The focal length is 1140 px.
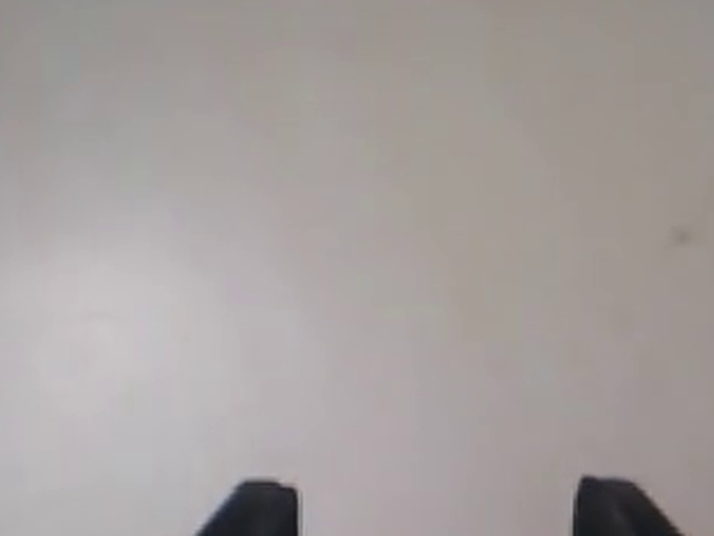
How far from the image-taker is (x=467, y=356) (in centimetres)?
36.2

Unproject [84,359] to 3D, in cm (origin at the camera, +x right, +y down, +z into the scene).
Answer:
(-8.3, 2.8, 35.9)

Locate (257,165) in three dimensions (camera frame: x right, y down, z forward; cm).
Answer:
(-3.6, -3.7, 41.4)

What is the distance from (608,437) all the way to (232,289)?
130 millimetres

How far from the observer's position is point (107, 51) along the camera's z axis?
0.450 m

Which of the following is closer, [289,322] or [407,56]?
[289,322]

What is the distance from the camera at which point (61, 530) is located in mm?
322

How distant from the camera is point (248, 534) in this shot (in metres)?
0.102

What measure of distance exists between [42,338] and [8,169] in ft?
0.249

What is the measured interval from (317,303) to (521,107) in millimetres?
124

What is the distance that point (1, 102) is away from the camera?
16.91 inches

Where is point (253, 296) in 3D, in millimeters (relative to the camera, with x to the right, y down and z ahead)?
(-34, 9, 376)

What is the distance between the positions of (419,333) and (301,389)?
43mm

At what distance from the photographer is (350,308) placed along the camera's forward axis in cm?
37.4

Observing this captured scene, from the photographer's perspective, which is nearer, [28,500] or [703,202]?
[28,500]

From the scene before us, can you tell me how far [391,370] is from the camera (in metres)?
0.358

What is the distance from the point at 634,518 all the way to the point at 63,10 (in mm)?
407

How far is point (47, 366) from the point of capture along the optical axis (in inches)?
14.03

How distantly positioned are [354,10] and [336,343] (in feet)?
0.557

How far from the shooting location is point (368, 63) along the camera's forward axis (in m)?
0.451
